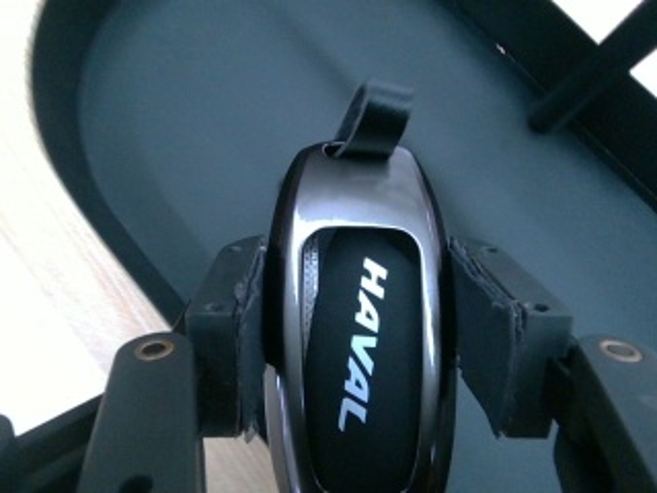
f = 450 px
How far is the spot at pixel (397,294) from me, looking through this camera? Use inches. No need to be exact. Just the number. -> 3
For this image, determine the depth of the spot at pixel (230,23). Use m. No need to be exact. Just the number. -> 0.17
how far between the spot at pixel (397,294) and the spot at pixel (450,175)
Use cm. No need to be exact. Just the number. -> 9
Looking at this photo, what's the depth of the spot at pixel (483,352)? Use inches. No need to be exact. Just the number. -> 3
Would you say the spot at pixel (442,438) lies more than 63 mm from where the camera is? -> Yep
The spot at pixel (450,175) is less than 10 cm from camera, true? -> Nope
